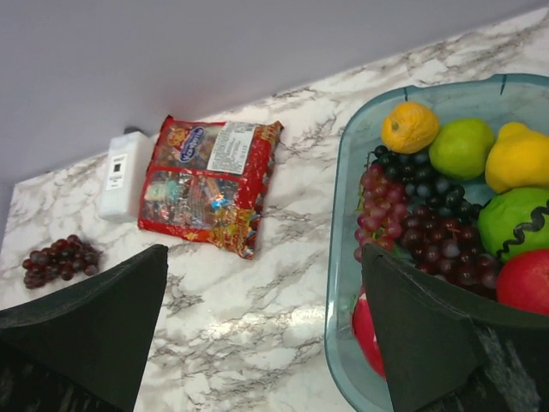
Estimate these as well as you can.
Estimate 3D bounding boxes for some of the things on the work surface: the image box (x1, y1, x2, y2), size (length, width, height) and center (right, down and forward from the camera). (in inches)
1. red snack bag: [138, 116, 283, 259]; [8.6, 8.0, 2.0]; [-4.4, -1.6, 21.7] in

